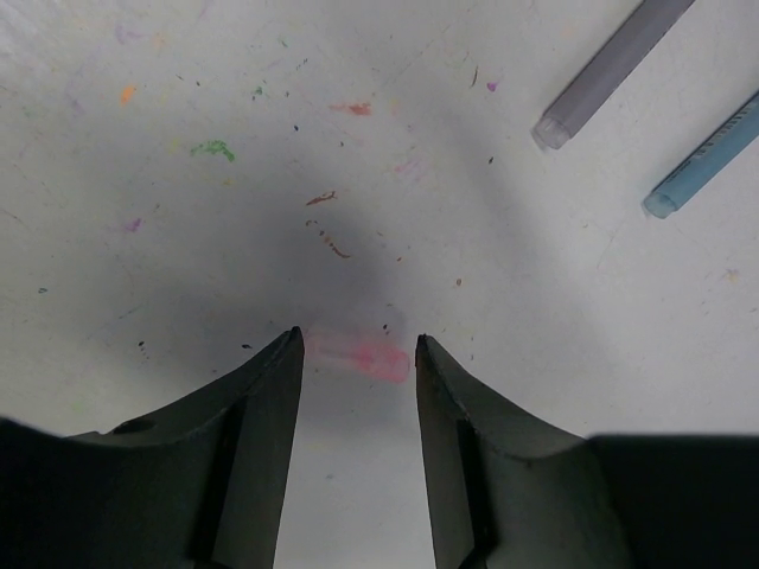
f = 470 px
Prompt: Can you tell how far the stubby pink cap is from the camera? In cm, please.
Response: 17.2 centimeters

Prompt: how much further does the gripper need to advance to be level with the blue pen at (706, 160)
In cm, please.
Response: 7.0 centimeters

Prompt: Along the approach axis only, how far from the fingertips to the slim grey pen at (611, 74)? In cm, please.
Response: 6.2 centimeters

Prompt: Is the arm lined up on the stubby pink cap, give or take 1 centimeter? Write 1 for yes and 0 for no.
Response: 0

